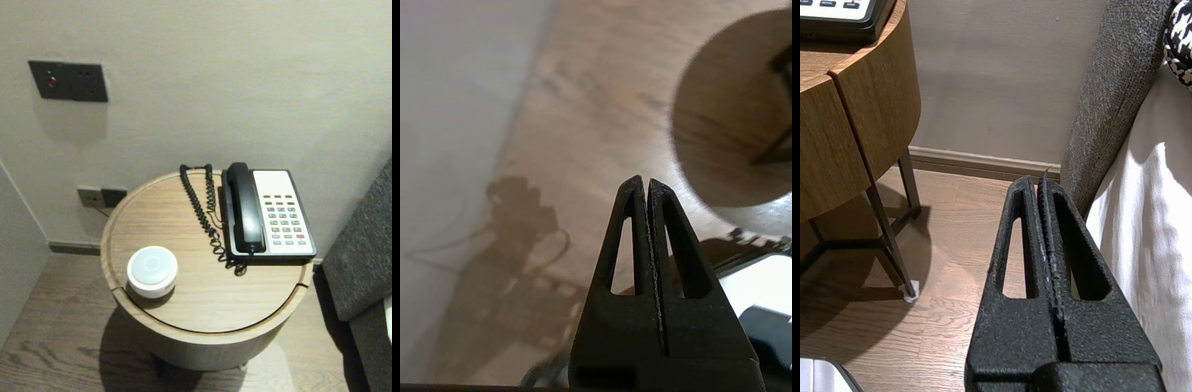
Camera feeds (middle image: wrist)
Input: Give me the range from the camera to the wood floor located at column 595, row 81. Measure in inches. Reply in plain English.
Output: In this image, the depth of the wood floor located at column 595, row 81 is roughly 31.2 inches.
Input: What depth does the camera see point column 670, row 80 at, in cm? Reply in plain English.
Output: Looking through the camera, point column 670, row 80 is about 77.7 centimeters away.
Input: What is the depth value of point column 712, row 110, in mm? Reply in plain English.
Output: In camera coordinates, point column 712, row 110 has a depth of 789 millimeters.
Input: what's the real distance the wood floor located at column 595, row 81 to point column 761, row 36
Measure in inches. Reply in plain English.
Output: Between the wood floor located at column 595, row 81 and point column 761, row 36, the distance is 15.0 inches.
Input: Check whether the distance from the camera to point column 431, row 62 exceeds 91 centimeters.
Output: no
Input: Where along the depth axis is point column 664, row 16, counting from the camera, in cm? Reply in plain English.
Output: Looking through the camera, point column 664, row 16 is about 77.2 centimeters away.
